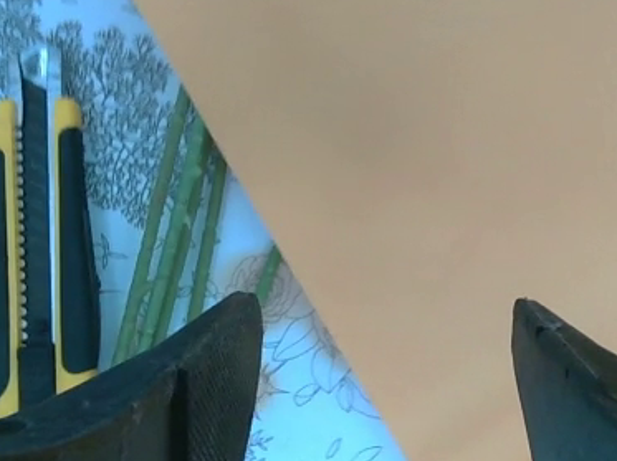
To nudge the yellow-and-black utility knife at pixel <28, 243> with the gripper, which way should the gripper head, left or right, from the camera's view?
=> left
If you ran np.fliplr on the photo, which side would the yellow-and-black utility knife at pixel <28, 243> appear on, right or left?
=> right
